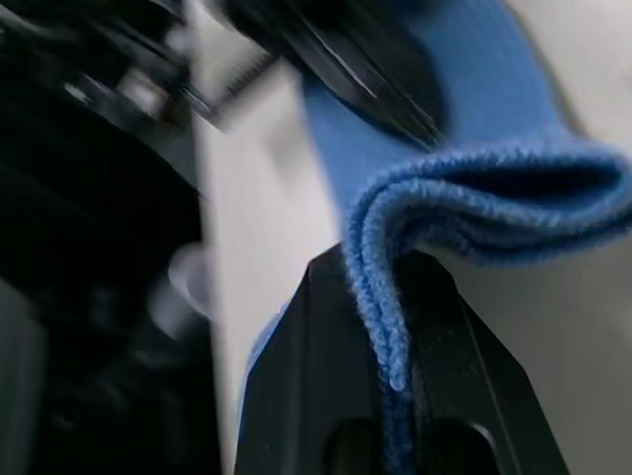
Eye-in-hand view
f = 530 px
Query: Find the depth of the folded fabric @ <499, 173>. Give it in millimeters. No need to be exact. Digits only.
Result: 71
Query: Which sits in front relative to the camera, the surface at <596, 194> or the surface at <348, 139>?
Result: surface at <596, 194>
Query: Please tell me whether the surface at <334, 31> or the surface at <554, 194> is farther from the camera.
Result: surface at <334, 31>
